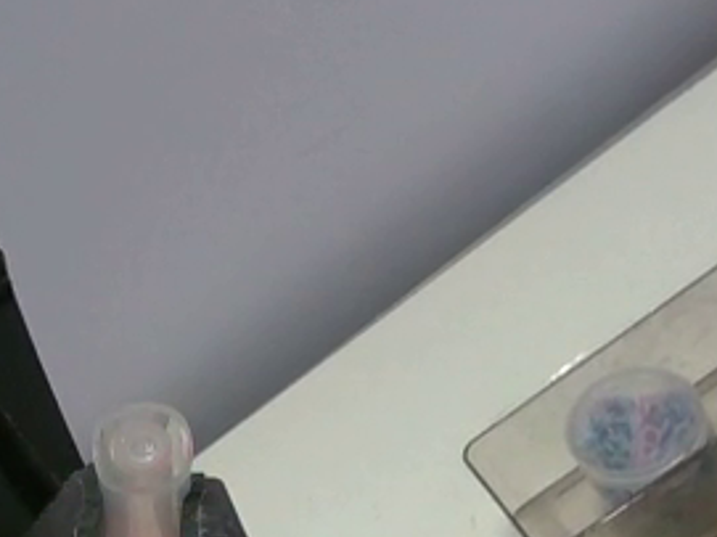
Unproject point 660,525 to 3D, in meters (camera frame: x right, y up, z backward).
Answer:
(0.130, -0.113, -0.472)

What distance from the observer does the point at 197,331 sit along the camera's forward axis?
68.4 cm

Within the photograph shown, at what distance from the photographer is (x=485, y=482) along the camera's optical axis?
51.1cm

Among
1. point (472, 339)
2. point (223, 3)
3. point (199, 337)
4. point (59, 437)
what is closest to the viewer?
point (59, 437)

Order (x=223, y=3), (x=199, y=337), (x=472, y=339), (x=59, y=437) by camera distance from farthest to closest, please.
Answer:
(x=199, y=337)
(x=472, y=339)
(x=223, y=3)
(x=59, y=437)

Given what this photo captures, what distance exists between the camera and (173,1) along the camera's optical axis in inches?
22.97

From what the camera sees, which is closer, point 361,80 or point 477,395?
point 477,395

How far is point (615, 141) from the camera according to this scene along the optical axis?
70.1 centimetres

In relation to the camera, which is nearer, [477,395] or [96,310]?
[477,395]

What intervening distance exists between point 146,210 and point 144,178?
0.021 meters

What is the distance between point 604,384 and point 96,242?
1.010 feet

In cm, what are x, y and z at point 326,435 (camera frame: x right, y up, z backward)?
(-2.0, -10.3, -64.0)

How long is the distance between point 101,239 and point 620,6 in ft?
1.183

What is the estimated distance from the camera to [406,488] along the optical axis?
0.584m

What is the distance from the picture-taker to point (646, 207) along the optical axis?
64.7cm

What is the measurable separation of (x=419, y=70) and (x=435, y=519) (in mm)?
277

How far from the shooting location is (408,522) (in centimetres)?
56.7

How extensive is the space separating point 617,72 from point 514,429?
0.318 metres

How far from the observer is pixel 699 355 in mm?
536

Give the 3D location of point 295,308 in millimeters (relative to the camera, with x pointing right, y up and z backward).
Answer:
(-44, -27, -708)

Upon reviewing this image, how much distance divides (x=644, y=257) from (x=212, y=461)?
28.9 cm

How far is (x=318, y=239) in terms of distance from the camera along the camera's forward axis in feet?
2.270
